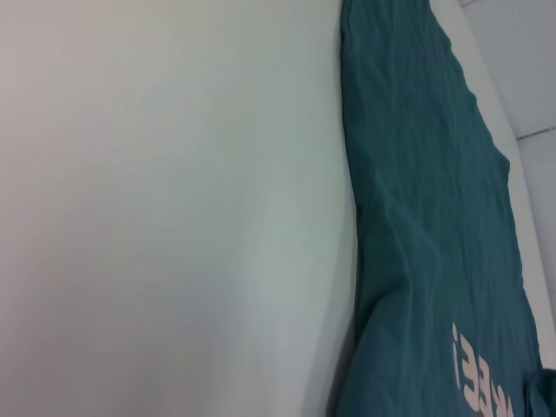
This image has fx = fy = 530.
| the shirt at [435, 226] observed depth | 43.6 centimeters. |
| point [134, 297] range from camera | 14.9 centimeters. |
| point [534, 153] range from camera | 114.5 centimeters. |
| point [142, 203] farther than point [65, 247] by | 2.7 centimeters. |
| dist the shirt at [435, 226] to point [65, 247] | 35.4 centimeters. |
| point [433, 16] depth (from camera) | 67.4 centimeters. |
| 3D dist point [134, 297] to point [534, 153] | 117.2 centimeters. |
